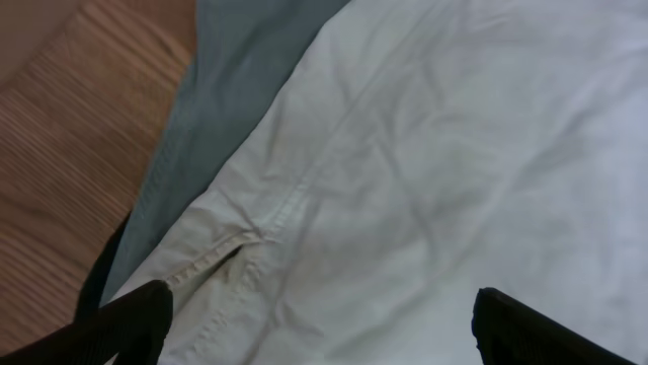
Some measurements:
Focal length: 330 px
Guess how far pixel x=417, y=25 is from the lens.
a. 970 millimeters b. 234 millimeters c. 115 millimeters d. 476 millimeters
b

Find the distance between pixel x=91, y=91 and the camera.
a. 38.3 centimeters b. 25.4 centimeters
b

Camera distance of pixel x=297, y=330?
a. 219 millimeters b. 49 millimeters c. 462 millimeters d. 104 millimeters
a

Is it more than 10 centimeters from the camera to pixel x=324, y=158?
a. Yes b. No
a

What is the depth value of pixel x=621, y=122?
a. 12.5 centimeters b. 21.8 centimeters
b

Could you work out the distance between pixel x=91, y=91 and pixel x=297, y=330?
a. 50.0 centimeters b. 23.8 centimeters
b

